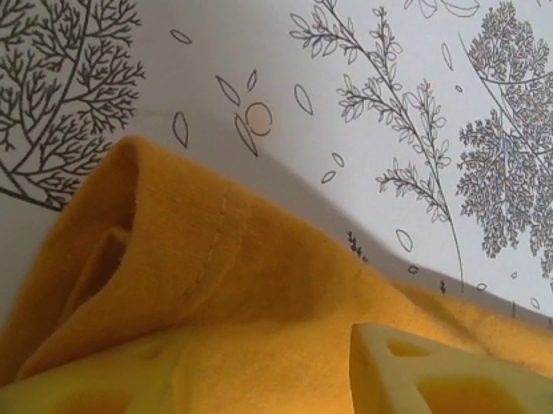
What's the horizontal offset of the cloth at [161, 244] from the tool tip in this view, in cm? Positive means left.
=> 1.9
